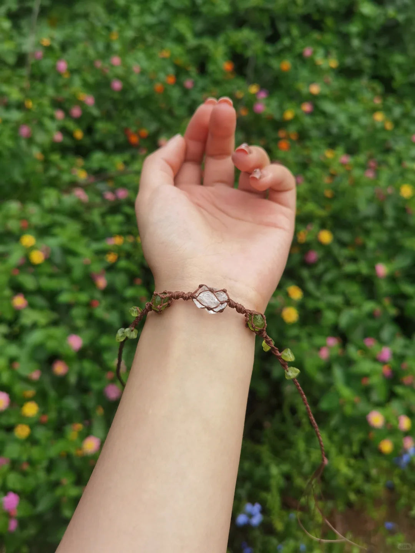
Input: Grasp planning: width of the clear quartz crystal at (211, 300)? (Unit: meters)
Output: 0.013m.
